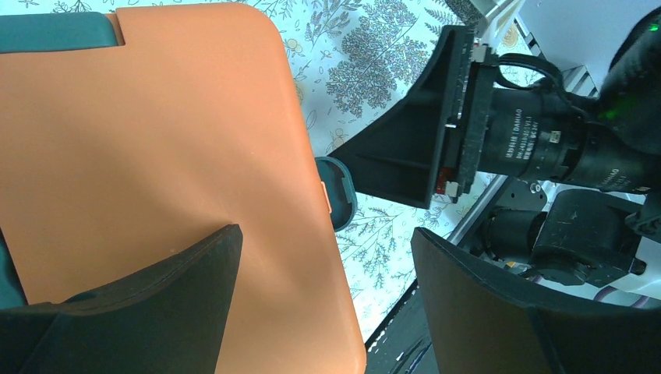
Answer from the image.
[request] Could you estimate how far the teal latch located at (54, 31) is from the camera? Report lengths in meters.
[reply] 0.125 m
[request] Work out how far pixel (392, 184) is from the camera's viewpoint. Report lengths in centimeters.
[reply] 20.7 cm
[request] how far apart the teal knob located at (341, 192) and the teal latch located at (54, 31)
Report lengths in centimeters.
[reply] 16.0 cm
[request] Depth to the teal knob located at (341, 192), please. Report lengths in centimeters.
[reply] 22.4 cm
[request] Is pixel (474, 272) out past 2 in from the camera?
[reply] yes
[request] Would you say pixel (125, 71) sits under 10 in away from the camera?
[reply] yes
